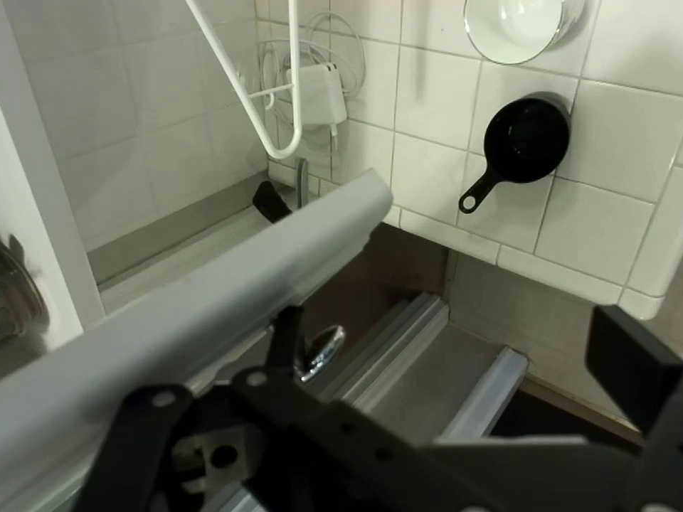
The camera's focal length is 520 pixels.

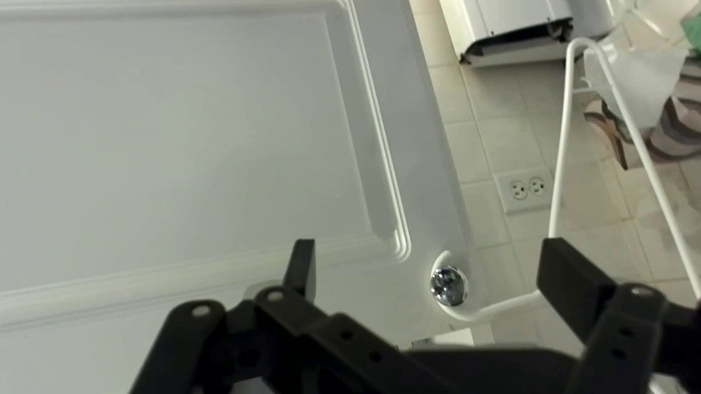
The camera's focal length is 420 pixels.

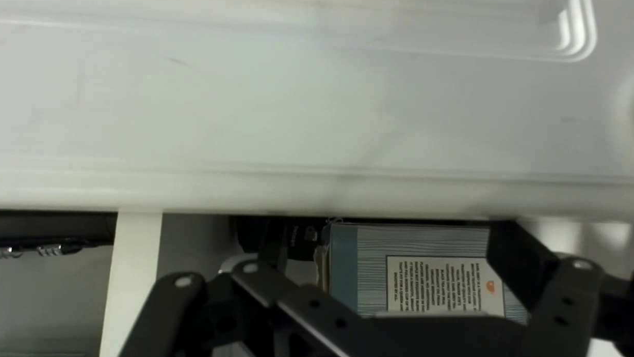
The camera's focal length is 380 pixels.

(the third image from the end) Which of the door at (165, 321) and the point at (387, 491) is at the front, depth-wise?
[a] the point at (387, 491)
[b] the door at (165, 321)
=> [a] the point at (387, 491)
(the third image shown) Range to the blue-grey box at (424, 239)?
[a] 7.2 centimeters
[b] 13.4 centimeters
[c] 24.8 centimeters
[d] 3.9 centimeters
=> [c] 24.8 centimeters
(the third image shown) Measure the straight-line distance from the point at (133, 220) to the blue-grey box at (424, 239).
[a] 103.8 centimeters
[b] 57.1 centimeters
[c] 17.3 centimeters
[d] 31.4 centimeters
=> [c] 17.3 centimeters
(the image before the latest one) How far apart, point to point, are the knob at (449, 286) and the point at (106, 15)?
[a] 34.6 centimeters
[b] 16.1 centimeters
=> [a] 34.6 centimeters
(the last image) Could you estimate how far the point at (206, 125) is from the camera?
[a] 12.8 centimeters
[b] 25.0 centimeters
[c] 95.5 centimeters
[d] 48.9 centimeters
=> [a] 12.8 centimeters
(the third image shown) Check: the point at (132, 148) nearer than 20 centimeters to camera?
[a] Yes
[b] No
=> [a] Yes
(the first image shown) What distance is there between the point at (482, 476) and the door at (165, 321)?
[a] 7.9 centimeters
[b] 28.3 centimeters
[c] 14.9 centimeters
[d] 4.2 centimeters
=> [a] 7.9 centimeters
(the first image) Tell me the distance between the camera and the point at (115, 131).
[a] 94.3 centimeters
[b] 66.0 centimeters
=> [b] 66.0 centimeters
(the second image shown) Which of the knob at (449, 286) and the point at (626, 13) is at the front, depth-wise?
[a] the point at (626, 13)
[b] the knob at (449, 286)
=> [b] the knob at (449, 286)
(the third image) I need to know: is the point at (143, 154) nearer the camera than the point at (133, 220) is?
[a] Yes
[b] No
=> [a] Yes
